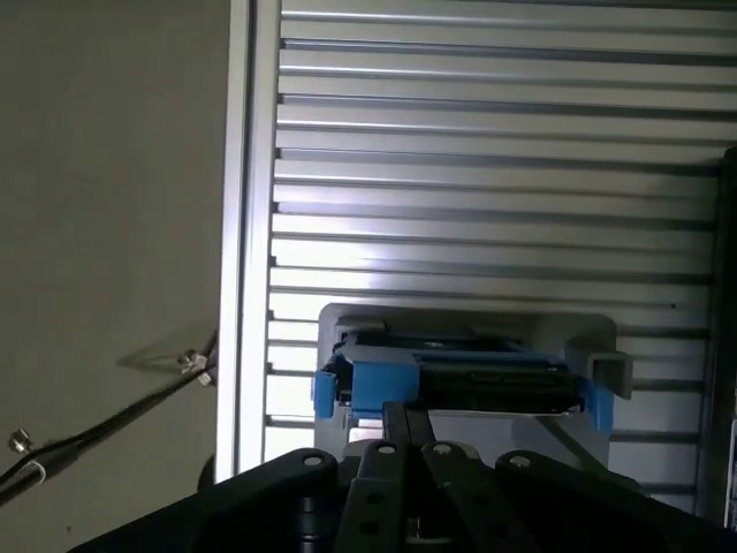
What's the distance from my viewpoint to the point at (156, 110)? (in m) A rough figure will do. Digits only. 1.17
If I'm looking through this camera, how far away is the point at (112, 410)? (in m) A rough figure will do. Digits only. 1.20
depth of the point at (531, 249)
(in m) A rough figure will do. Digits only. 0.34
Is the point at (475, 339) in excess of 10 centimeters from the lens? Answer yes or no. Yes
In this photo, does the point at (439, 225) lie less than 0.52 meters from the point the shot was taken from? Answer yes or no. Yes
